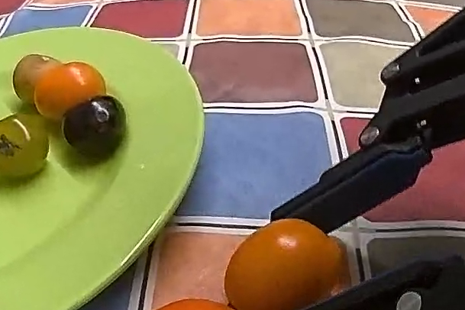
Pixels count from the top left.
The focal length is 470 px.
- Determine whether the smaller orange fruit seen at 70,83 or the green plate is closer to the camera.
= green plate
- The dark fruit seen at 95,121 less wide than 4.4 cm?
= yes
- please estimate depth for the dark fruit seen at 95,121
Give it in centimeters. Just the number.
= 19.3
